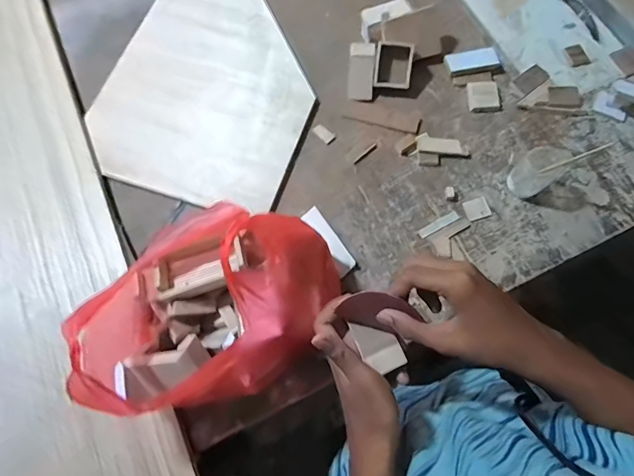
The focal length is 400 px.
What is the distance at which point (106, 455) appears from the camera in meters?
0.657

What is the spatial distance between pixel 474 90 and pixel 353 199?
0.343 meters

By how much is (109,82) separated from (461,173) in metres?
0.760

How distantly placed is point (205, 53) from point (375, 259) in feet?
1.869

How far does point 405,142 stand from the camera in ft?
2.574

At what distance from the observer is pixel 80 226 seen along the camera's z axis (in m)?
0.761

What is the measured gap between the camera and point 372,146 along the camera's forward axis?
0.796 metres

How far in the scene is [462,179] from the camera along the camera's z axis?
0.761 meters

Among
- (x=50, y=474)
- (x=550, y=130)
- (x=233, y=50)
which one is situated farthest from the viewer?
(x=233, y=50)

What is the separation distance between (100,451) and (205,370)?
29.5 cm

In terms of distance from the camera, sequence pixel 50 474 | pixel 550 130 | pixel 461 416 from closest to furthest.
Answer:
pixel 461 416 → pixel 50 474 → pixel 550 130

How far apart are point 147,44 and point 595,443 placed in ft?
3.272

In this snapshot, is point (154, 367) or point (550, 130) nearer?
point (154, 367)

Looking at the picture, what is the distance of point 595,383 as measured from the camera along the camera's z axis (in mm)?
324

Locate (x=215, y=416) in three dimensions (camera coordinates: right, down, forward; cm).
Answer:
(-16.4, 29.1, 66.9)

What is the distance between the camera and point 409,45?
775mm

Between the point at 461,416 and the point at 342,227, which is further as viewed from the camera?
the point at 342,227

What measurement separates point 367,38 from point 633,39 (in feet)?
1.857

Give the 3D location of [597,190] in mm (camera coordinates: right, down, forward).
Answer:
(540, -91, 731)

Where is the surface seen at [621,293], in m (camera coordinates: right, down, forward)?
(1.107, 0.200, 1.393)

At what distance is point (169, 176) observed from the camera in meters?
0.791

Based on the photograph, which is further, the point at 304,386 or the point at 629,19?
the point at 629,19

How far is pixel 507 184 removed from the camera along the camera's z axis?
0.744 meters
